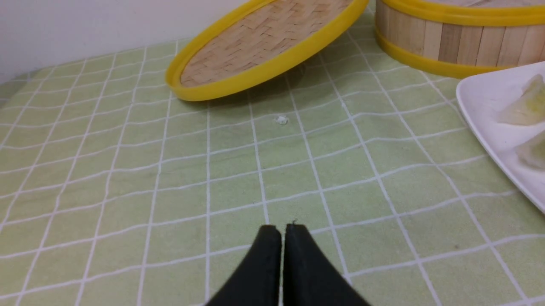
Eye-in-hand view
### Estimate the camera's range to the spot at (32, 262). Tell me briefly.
Roughly 12.2 inches.

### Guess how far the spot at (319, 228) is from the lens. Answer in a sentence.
I'd estimate 11.4 inches.

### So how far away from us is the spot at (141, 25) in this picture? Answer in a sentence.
It's 23.0 inches away.

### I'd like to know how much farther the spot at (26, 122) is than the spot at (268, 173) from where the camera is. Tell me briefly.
Something like 5.4 inches.

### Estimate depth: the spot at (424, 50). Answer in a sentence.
It's roughly 16.2 inches from the lens.

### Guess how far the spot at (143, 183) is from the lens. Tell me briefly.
Maybe 14.2 inches.

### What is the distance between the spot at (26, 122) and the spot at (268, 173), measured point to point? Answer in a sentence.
They're about 13.3 inches apart.

